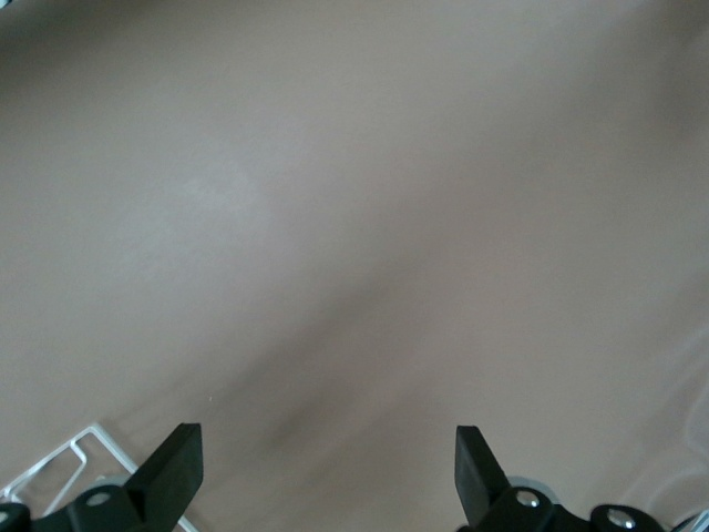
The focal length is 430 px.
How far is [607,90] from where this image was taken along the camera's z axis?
24.86 inches

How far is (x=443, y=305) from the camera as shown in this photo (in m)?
0.586

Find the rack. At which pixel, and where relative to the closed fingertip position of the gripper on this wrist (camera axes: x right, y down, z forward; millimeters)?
[62,469], offset (-324, 162, 317)

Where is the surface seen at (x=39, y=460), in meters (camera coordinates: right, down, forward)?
(-0.356, 0.212, 0.475)

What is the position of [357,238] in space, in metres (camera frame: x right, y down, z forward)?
(-0.001, -0.041, 0.551)

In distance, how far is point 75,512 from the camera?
101 mm

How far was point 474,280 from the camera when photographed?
1.953ft

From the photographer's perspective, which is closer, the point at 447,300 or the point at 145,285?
the point at 145,285

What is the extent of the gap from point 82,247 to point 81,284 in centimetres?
4.1

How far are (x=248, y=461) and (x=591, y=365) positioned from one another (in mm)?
516

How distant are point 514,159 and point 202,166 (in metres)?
0.415

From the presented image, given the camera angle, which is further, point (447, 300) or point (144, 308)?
point (447, 300)

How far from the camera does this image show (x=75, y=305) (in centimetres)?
47.5

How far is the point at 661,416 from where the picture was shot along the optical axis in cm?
69.4

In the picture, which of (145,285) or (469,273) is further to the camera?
(469,273)

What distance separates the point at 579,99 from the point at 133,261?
2.102 ft

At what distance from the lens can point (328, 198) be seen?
538 millimetres

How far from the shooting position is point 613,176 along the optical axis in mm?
643
